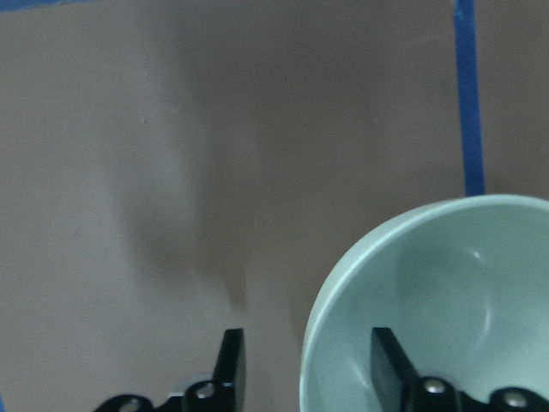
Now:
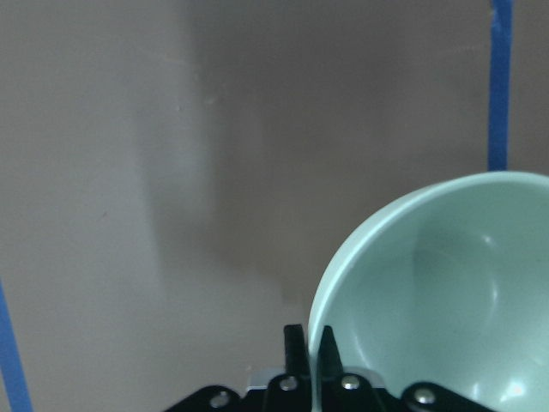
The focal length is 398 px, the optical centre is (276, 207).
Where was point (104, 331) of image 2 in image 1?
[62, 351]
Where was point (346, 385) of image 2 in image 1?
on the gripper
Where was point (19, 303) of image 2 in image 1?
out of view
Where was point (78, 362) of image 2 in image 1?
[38, 388]
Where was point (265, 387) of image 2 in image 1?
on the gripper
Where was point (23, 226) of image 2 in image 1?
out of view
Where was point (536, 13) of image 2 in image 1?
out of view
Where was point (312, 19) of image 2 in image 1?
out of view
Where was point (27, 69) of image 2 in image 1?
out of view
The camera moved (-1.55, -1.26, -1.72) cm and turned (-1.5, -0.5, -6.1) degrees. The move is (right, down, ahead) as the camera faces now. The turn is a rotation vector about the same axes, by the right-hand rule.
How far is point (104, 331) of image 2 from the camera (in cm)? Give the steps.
Match in image 1: (62, 351)
Lens distortion: small
Without the rotation = (62, 351) rotated by (1.5, 0.5, 6.1) degrees = (55, 316)
Shift in x = 55 − 104 = -49 px
Pixels from centre = 55 − 276 = -221 px
Depth = (focal length × move right − pixels from centre × move ahead) / shift = (398 × (-1.55) − (-221) × (-1.72)) / (-49) = (-616.9 − 380.12) / (-49) = -997.02 / (-49) = 20.3 cm
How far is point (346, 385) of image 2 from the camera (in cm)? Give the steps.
Match in image 1: it moves with the camera, so can't triangulate
Depth ≈ 11.1 cm
